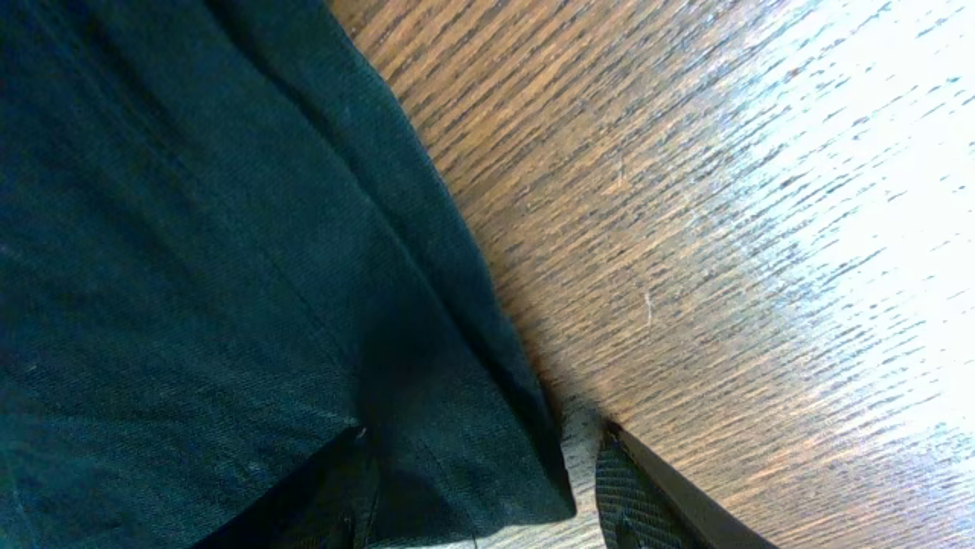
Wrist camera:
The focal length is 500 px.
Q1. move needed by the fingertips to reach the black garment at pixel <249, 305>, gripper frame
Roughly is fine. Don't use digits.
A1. Four centimetres left, three centimetres up, zero centimetres forward.

